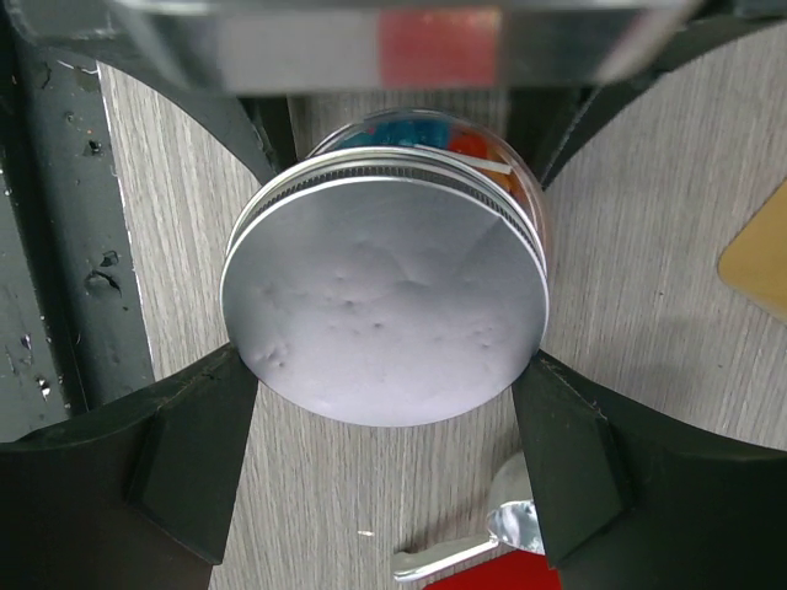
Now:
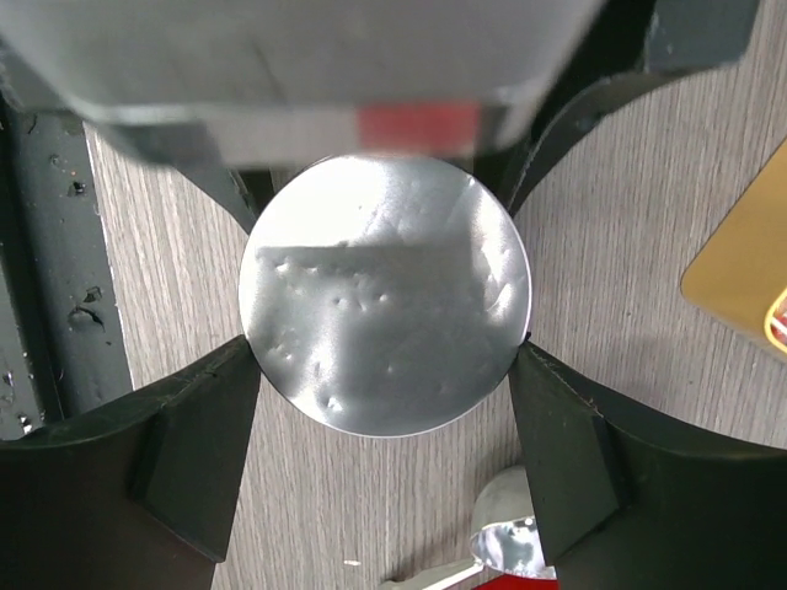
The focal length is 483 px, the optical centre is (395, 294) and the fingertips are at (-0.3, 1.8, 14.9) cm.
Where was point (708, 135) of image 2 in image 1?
[761, 106]
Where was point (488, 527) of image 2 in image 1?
[506, 505]
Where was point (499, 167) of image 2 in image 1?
[539, 131]
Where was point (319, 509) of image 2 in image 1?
[334, 480]
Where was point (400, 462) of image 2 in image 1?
[417, 437]
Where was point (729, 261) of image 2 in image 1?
[775, 241]
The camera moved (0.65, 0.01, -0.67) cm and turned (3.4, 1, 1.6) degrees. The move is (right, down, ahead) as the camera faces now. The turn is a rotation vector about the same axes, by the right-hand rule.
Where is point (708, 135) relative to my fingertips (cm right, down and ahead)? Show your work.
Match in image 1: (761, 106)
Lens distortion: small
Corrected for the turn = (761, 106) rotated by (-3.4, -1, -1.6) degrees = (736, 131)
Disparity in x = 736 − 708 = 28 px
Pixels from centre = 736 − 395 = 341 px
Depth = (focal length × move right − pixels from centre × move ahead) ÷ disparity = (483 × 0.65 − 341 × (-0.67)) ÷ 28 = (313.95 − (-228.47)) ÷ 28 = 542.42 ÷ 28 = 19.4 cm
Right of the camera ≈ 12.8 cm
Down from the camera ≈ -6.5 cm
Offset = (right, down, depth) − fingertips = (12.8, -6.5, 19.4) − (-0.3, 1.8, 14.9) = (13.1, -8.3, 4.5) cm
If I closed now, would that point be between the fingertips? no
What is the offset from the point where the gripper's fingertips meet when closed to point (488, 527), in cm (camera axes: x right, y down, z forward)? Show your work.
Match in image 1: (506, 505)
Lens distortion: small
Corrected for the turn = (506, 505) rotated by (-3.4, -1, -1.6) degrees = (507, 536)
Disparity in x = 507 − 488 = 19 px
Pixels from centre = 507 − 395 = 112 px
Depth = (focal length × move right − pixels from centre × move ahead) ÷ disparity = (483 × 0.65 − 112 × (-0.67)) ÷ 19 = (313.95 − (-75.04)) ÷ 19 = 388.99 ÷ 19 = 20.5 cm
Right of the camera = (x − centre x) × depth ÷ focal length = (488 − 395) × 20.5 ÷ 483 = 3.9 cm
Down from the camera = (y − centre y) × depth ÷ focal length = (527 − 294) × 20.5 ÷ 483 = 9.9 cm
Offset = (right, down, depth) − fingertips = (3.9, 9.9, 20.5) − (-0.3, 1.8, 14.9) = (4.2, 8.1, 5.6) cm
If I closed now, would that point be between the fingertips? no
